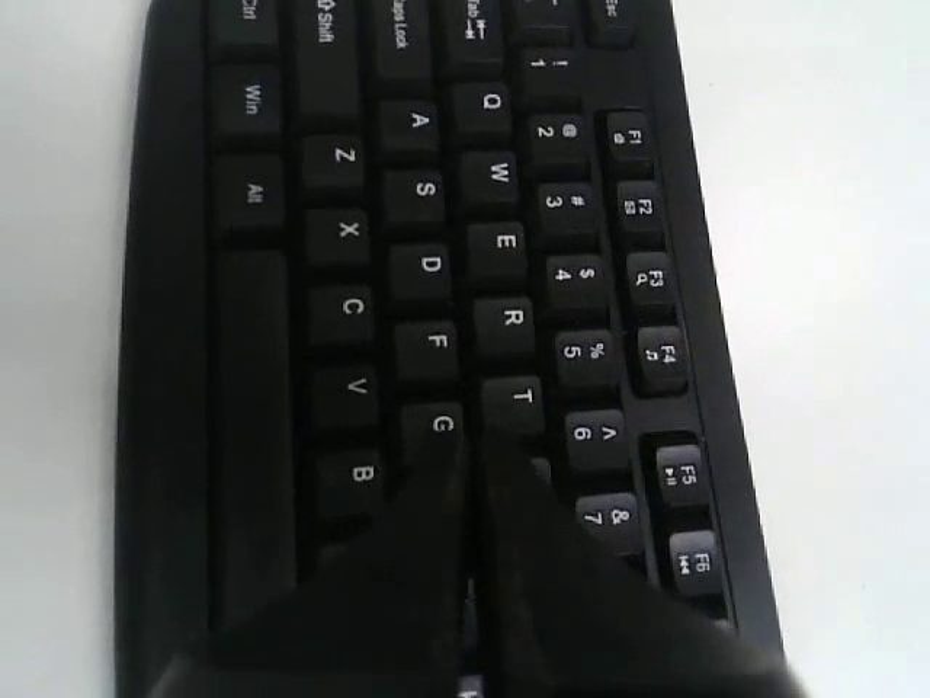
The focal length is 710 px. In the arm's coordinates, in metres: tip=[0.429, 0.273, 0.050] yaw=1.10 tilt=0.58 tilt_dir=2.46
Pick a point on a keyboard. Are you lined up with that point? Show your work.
Keyboard: at (417, 214)
Spot straight below the gripper: (441, 507)
Offset right in the picture ≈ -0.008 m
Offset up in the picture ≈ 0.069 m
Picture right, in the arm's axes = (cos(yaw), sin(yaw)) = (cos(1.10), sin(1.10)) = (0.454, 0.891)
Picture up, in the arm's axes = (-sin(yaw), cos(yaw)) = (-0.891, 0.454)
Move = offset right · picture right + offset up · picture up = -0.008 · (0.454, 0.891) + 0.069 · (-0.891, 0.454) = (-0.065, 0.024) m
Target = tip + move = (0.429, 0.273) + (-0.065, 0.024) = (0.364, 0.297) m
Distance to move = √((-0.065)² + 0.024²) = 0.069 m
Lined up (within 0.02 m)? 0.069 ≥ 0.02, so no
